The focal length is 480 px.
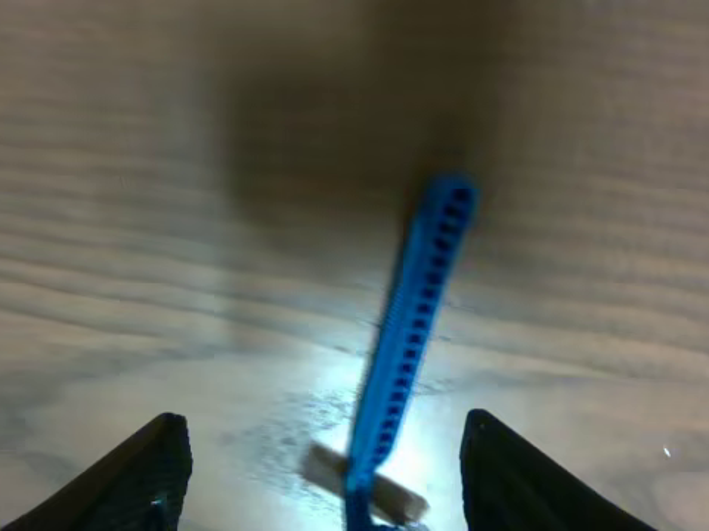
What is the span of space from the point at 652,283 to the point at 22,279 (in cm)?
17.9

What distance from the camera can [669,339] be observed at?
141 millimetres

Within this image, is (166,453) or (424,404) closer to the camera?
(166,453)

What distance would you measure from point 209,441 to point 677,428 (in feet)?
0.459

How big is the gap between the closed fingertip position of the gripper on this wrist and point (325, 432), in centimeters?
5.4

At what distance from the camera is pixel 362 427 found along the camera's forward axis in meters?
0.145

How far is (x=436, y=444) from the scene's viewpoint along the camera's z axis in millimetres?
148

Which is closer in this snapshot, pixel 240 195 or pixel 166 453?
pixel 166 453

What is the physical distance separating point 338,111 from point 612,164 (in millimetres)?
72

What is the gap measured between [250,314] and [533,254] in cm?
8.1

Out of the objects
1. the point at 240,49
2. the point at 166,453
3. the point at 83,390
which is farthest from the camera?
the point at 83,390

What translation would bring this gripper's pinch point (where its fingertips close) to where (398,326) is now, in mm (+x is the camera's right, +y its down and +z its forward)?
(21, -17, 42)

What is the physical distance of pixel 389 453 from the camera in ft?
0.483

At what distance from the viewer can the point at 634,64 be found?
0.406 feet

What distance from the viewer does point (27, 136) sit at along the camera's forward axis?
0.406 ft

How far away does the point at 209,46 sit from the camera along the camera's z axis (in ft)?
0.394

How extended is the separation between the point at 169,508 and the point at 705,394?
0.147 m

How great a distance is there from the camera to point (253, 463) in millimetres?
148

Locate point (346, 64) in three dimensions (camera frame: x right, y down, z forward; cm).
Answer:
(-0.2, -5.1, 12.2)

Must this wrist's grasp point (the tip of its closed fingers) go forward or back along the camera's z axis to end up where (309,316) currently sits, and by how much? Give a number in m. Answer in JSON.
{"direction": "forward", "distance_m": 0.043}

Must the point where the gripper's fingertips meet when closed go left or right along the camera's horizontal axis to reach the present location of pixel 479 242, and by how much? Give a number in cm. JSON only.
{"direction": "right", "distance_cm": 4.3}

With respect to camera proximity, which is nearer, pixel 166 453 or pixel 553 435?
pixel 166 453

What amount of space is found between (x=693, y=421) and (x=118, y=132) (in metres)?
0.183

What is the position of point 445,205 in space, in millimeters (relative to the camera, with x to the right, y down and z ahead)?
(24, -16, 129)

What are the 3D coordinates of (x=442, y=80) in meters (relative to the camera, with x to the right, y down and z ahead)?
(0.022, -0.047, 0.124)

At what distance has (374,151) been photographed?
0.417 feet

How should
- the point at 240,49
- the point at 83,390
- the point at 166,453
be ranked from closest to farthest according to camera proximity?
the point at 166,453 → the point at 240,49 → the point at 83,390
